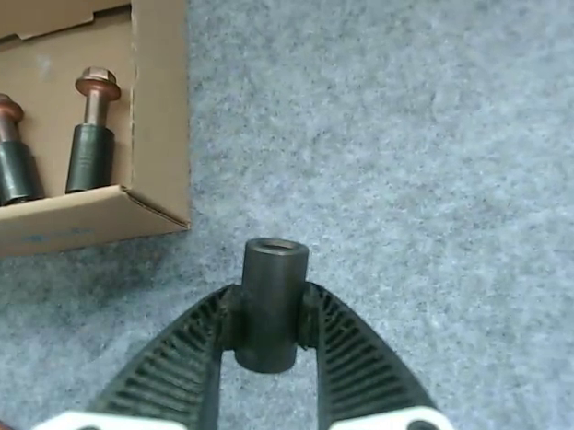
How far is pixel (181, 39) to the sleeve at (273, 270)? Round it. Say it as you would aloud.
fifteen centimetres

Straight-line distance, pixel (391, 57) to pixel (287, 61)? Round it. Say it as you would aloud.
five centimetres

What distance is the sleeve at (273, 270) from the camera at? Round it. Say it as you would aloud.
eleven centimetres

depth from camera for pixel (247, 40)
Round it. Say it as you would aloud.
twenty-two centimetres

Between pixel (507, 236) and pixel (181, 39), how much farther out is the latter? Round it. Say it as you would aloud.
five centimetres

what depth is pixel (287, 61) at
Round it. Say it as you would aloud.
twenty-one centimetres

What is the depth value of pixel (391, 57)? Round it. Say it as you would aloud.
twenty centimetres

